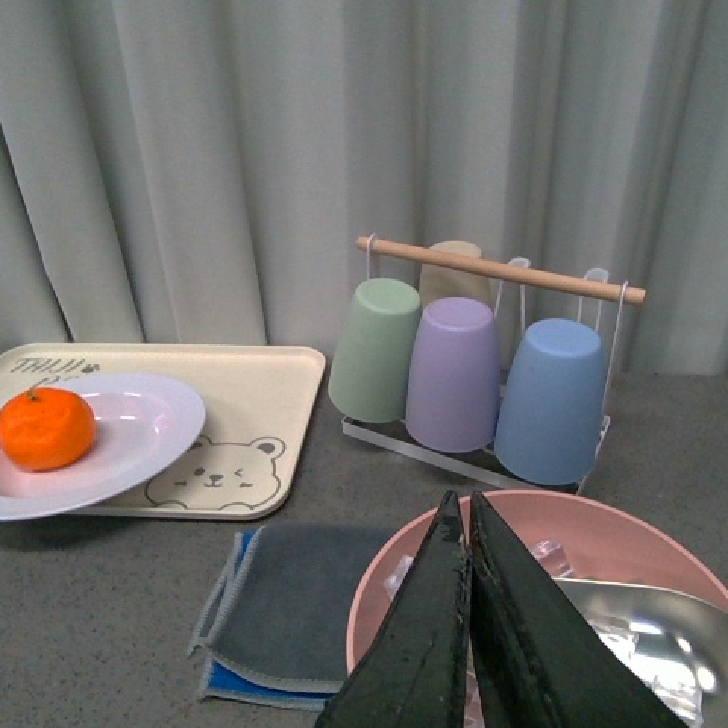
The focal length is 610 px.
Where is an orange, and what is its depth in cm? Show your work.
Pixel: (44, 428)
Edge pixels: (27, 392), (64, 467)
Size in pixels = sqrt((64 - 27)^2 + (467 - 392)^2) = 84 px
Actual size: about 7.3 cm
Distance = focal length * actual size / size in pixels = 610 * 7.3 / 84 = 53.0 cm
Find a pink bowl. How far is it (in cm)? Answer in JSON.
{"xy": [640, 552], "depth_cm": 34.9}
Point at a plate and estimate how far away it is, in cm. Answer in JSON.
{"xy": [141, 434], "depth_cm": 57.0}
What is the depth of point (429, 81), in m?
0.576
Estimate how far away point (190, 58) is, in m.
0.533
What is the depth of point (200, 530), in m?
0.485
